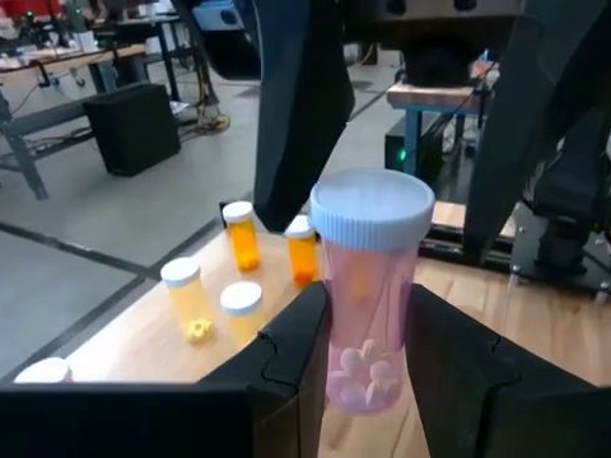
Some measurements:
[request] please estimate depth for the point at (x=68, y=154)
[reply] It's 12.3 ft away.
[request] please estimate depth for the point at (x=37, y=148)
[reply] It's 10.6 ft away.
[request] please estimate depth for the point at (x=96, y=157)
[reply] It's 12.0 ft away.
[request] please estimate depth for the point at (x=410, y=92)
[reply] It's 4.9 ft away.
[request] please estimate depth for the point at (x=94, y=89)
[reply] It's 11.9 ft away.
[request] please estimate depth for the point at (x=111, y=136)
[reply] It's 10.1 ft away.
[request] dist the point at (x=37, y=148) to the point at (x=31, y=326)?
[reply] Just about 6.2 ft.
